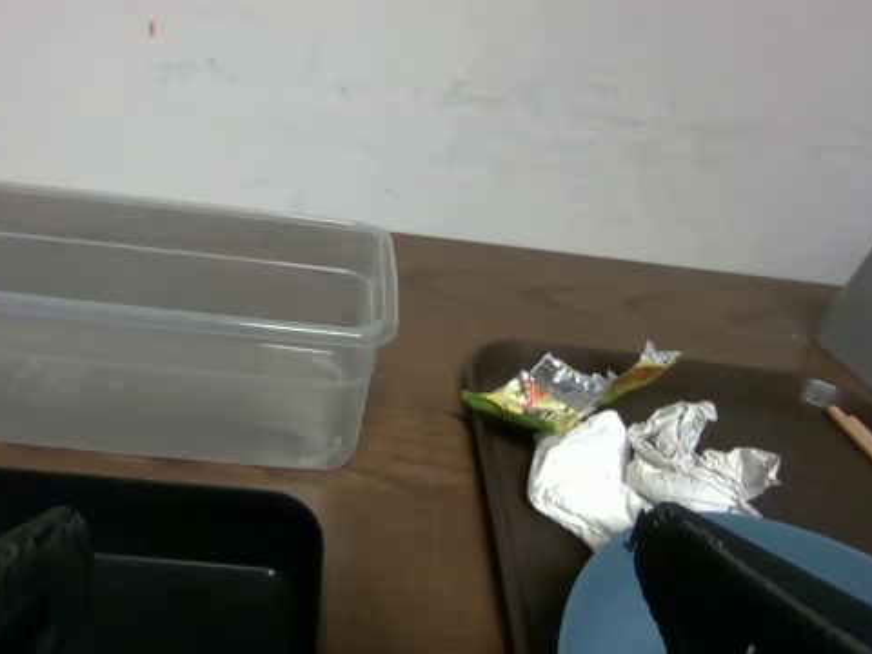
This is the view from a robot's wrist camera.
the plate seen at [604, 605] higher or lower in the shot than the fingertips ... lower
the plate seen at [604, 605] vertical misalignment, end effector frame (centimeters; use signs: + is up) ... -13
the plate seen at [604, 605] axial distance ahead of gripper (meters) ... 0.09
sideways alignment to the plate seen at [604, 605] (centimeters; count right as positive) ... +10
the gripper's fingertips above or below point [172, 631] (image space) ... above
